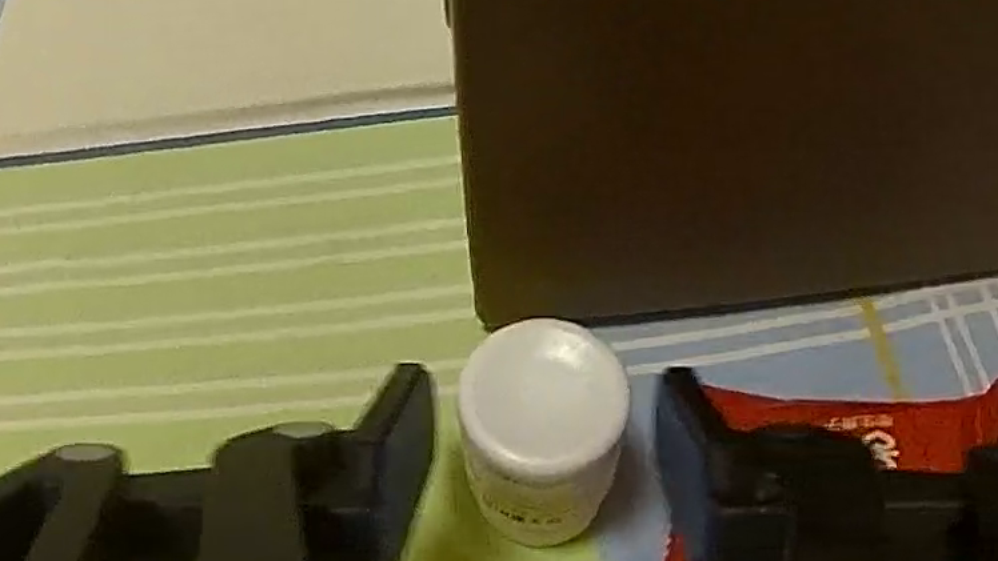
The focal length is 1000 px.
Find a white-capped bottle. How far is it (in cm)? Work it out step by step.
Pixel: (539, 432)
Opposite edges: (462, 433), (625, 433)
Apparent span = 625 − 462 = 163 px
Physical span ≈ 2.5 cm
Depth = focal length × physical span ÷ apparent span = 1000 × 2.5 ÷ 163 = 15.3 cm
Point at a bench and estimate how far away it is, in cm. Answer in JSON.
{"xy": [43, 232], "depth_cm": 22.0}
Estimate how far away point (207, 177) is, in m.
0.232
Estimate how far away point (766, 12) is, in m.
0.137
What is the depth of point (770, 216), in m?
0.183
